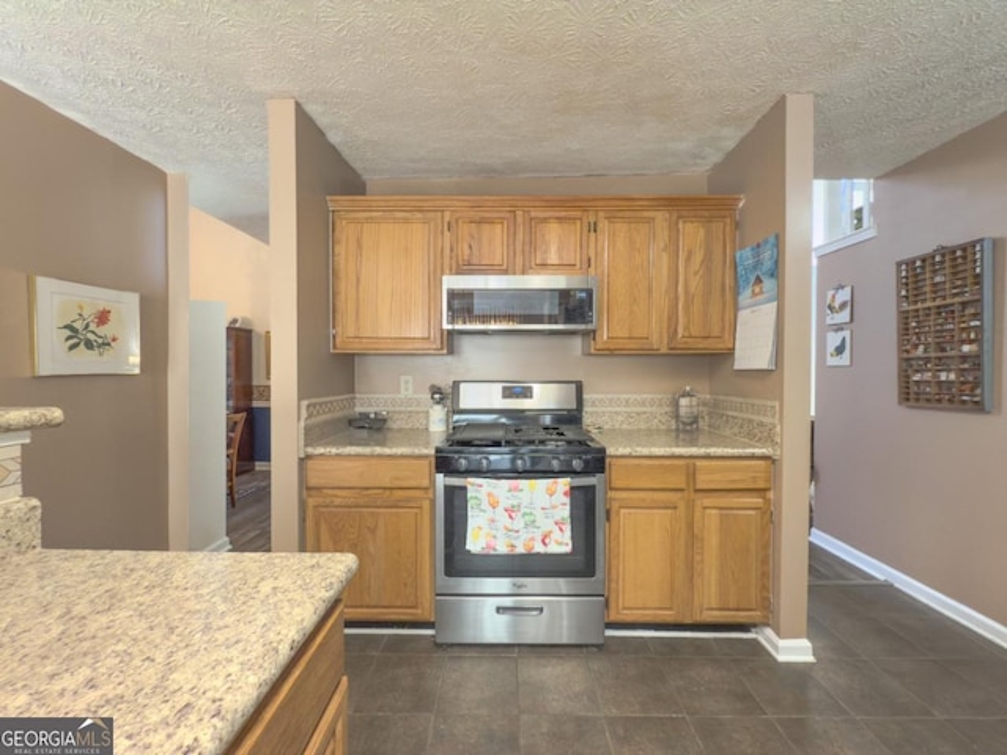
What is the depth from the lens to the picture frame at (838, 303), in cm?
343.9
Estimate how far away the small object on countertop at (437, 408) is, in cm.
292.6
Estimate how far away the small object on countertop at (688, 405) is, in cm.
291.4
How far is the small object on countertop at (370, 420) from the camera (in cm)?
290.8
